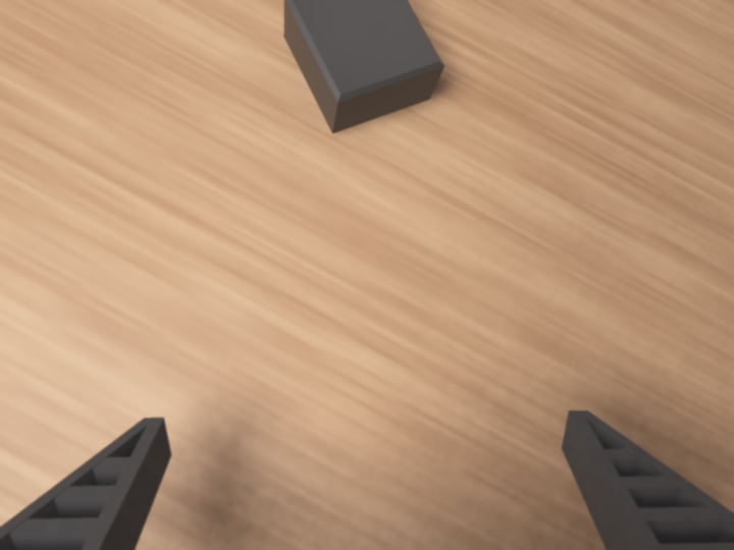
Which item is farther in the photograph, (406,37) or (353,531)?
(406,37)

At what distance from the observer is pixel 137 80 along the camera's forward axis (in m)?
0.172

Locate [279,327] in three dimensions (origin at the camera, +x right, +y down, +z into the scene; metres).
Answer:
(-0.024, 0.015, 0.158)

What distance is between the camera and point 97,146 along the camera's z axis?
0.540ft

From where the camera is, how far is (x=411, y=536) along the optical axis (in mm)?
148

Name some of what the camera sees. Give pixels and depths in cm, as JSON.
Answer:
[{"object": "block", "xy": [361, 57], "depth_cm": 16.2}]

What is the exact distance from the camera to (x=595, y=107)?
0.194 metres

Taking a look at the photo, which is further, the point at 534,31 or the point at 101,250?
the point at 534,31

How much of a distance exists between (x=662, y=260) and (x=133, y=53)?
0.179 m

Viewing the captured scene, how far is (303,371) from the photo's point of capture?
0.156 metres

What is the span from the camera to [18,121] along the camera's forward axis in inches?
6.43

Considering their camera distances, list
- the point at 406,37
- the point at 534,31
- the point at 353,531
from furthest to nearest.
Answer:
the point at 534,31, the point at 406,37, the point at 353,531

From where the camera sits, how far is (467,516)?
152 millimetres

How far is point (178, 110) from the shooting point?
0.563 feet

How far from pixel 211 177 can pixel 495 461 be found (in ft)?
0.379

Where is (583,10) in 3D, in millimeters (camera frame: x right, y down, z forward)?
(79, -96, 205)

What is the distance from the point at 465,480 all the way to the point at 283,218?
0.296 ft
